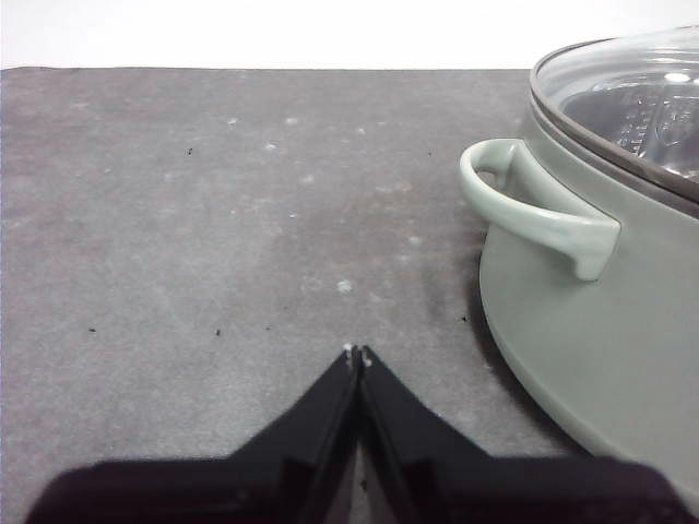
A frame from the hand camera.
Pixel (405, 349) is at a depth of 11.4 inches.
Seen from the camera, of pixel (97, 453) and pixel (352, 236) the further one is pixel (352, 236).
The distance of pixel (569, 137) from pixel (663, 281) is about 2.6 inches.
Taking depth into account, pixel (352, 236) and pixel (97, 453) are 8.6 inches apart.
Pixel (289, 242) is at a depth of 14.7 inches.
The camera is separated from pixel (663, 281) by 6.5 inches.
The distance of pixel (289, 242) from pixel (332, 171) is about 4.8 inches.
